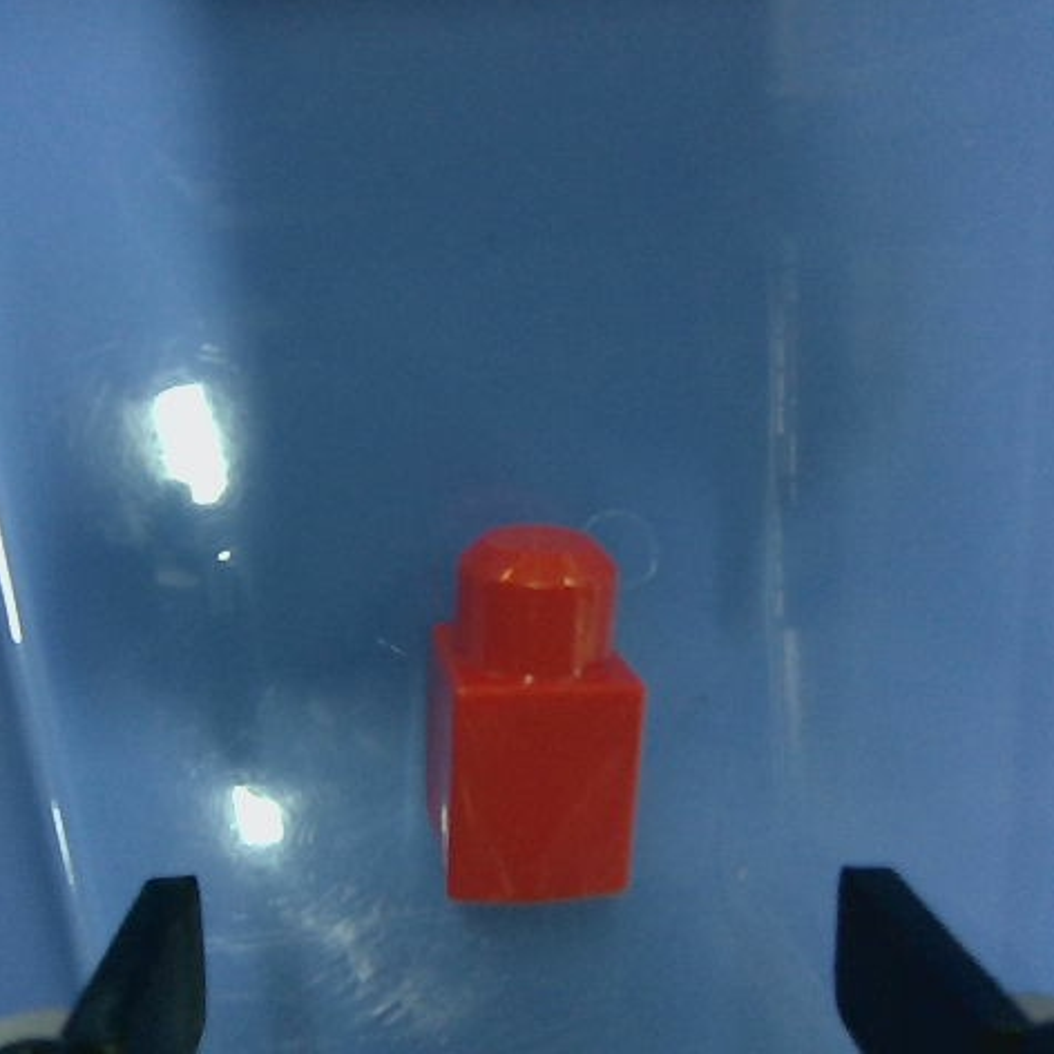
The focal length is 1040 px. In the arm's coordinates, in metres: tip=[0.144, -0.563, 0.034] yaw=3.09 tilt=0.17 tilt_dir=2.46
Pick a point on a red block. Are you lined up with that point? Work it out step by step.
Red block: pixel (539, 706)
Going straight down, the gripper lands at: (503, 868)
Error right in the picture ≈ 0.006 m
Error up in the picture ≈ 0.027 m
Picture right, in the arm's axes = (cos(yaw), sin(yaw)) = (cos(3.09), sin(3.09)) = (-0.999, 0.052)
Picture up, in the arm's axes = (-sin(yaw), cos(yaw)) = (-0.052, -0.999)
Move = error right × picture right + error up × picture up = 0.006 × (-0.999, 0.052) + 0.027 × (-0.052, -0.999) = (-0.007, -0.027) m
New position = tip + move = (0.144, -0.563) + (-0.007, -0.027) = (0.137, -0.590) m
Distance to move = √((-0.007)² + (-0.027)²) = 0.028 m
Lined up (within 0.02 m)? 0.028 ≥ 0.02, so no
